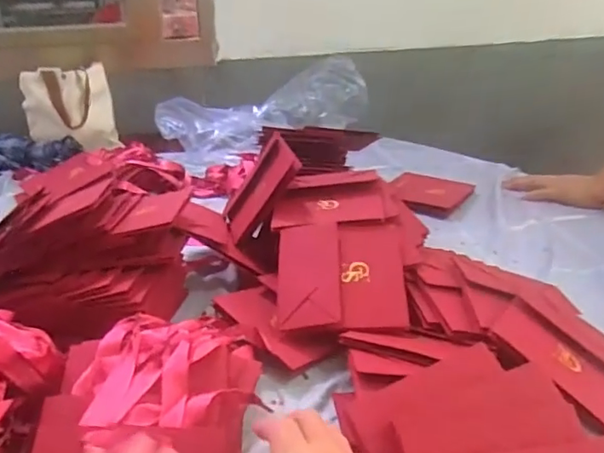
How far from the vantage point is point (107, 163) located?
989 mm

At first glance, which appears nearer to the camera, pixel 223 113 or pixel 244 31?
pixel 223 113

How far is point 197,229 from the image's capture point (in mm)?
678

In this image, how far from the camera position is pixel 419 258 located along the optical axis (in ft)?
2.127

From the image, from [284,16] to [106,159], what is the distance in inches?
29.00

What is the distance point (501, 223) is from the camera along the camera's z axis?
911mm

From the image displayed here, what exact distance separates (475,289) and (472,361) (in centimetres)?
16.7

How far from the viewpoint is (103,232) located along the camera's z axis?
563 millimetres

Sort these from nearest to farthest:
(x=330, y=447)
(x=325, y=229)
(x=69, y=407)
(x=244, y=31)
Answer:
(x=330, y=447), (x=69, y=407), (x=325, y=229), (x=244, y=31)

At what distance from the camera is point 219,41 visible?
139.4cm

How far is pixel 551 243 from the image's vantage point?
2.737ft

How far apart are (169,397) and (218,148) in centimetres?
88.2

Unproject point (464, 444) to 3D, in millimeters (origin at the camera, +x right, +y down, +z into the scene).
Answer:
(117, 157, 393)

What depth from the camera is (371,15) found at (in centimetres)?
158.4

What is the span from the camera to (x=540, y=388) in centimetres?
44.3

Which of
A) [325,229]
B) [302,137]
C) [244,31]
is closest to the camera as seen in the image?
[325,229]

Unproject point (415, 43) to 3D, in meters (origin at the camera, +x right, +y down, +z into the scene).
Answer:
(0.342, -0.555, 1.650)

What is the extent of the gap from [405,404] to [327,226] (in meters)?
0.274

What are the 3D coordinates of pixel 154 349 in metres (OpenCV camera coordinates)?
(-0.128, 0.107, 0.458)

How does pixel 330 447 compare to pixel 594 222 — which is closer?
pixel 330 447

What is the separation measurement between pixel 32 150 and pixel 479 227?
3.002 ft

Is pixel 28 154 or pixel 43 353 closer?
pixel 43 353

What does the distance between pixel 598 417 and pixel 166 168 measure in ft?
2.614
